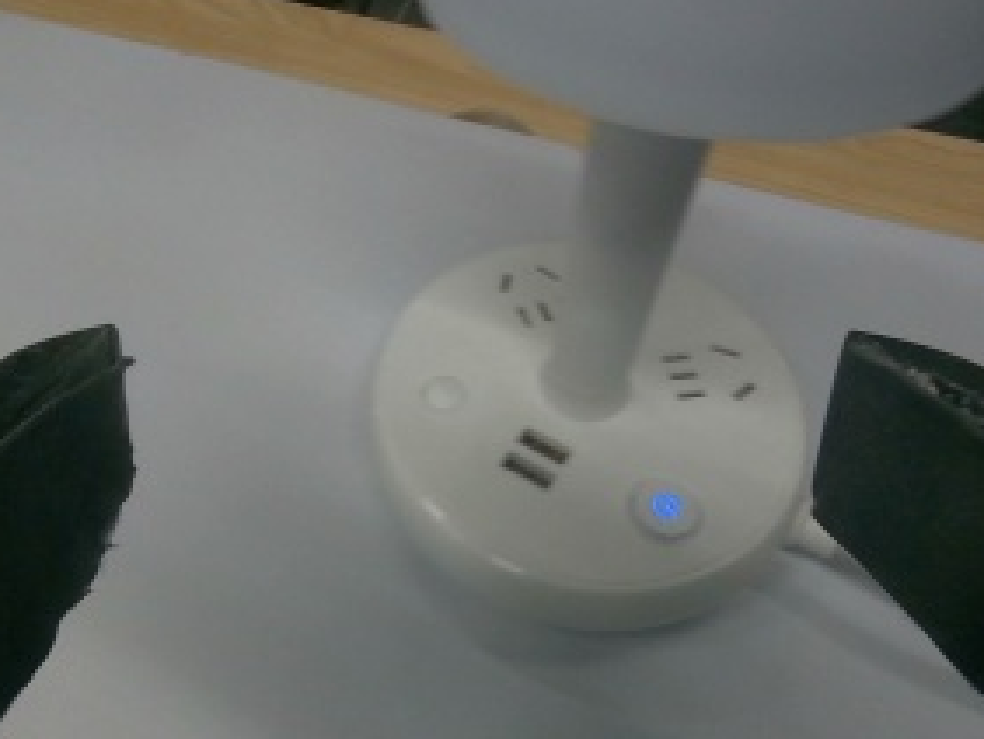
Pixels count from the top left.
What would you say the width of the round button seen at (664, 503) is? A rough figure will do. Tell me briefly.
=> The round button seen at (664, 503): about 16 mm.
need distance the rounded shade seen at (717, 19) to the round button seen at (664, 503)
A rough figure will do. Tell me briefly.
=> It comes to 128 mm.
